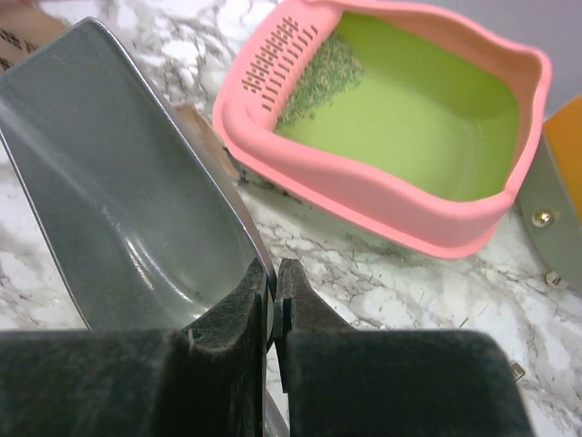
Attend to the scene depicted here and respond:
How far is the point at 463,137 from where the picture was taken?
52.5cm

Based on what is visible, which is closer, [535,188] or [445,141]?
[535,188]

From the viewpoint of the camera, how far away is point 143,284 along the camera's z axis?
158 millimetres

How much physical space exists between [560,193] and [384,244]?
0.21 metres

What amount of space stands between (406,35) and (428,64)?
5.4 cm

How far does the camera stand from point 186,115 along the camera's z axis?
11.00 inches

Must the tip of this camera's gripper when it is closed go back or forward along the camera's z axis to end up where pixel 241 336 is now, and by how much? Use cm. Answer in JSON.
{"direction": "back", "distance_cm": 7.7}

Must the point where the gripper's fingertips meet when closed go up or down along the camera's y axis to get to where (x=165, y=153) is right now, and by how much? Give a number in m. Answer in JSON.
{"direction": "up", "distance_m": 0.045}

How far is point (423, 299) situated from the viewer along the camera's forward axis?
0.46 metres

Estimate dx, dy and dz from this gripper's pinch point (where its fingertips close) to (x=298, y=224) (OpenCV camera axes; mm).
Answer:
(15, -13, 322)

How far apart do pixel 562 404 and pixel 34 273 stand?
665 millimetres

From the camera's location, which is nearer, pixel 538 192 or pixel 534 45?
pixel 538 192

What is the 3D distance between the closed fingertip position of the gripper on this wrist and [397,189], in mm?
225

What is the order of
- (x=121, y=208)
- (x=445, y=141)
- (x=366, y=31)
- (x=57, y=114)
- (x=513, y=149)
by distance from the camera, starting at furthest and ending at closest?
(x=445, y=141) → (x=366, y=31) → (x=513, y=149) → (x=121, y=208) → (x=57, y=114)

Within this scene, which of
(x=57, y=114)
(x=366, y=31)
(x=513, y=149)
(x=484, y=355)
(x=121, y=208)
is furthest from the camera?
(x=366, y=31)

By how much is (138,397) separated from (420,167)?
1.708 ft

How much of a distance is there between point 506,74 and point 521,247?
0.23 meters

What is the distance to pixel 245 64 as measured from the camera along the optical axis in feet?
1.39

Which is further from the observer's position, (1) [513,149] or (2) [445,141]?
(2) [445,141]

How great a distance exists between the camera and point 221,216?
0.501 feet

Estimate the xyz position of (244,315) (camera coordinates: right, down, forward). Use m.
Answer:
(-0.012, 0.023, 0.086)

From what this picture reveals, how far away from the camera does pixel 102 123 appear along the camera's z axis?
13.2cm

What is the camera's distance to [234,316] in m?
0.09

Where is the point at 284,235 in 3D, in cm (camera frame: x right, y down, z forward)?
(-1.1, 2.0, 46.5)

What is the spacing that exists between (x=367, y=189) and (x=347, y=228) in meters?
0.13

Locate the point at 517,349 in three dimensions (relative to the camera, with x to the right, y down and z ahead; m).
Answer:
(0.289, 0.165, 0.453)

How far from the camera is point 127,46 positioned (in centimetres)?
52.3
